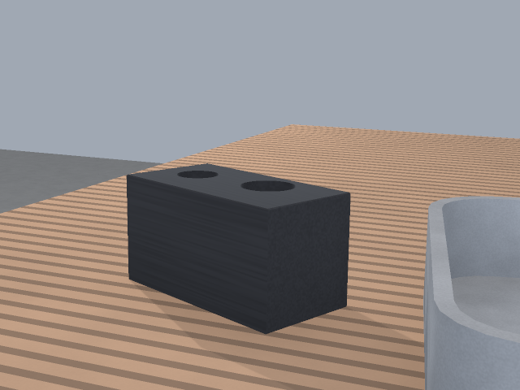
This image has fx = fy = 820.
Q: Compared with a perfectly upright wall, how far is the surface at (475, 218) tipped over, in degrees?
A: 0 deg
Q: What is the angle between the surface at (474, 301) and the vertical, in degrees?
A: 90 deg
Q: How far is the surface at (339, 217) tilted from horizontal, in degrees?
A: 90 deg
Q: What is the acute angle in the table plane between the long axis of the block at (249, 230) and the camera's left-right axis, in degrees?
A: 47 deg
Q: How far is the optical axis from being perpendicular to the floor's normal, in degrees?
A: 12 deg
